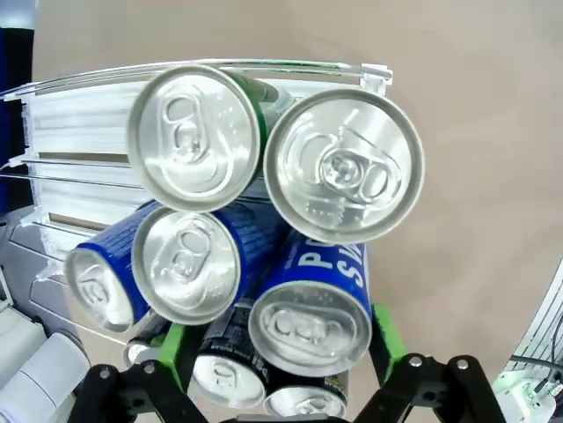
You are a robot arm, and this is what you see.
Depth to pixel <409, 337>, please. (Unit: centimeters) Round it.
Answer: About 30cm
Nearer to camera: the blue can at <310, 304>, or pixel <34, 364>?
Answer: The blue can at <310, 304>
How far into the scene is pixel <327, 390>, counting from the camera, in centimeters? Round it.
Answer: About 16cm
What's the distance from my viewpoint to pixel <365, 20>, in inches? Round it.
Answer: About 8in
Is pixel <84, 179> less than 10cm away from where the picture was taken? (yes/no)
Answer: No
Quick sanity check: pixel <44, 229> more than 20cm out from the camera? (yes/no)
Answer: Yes
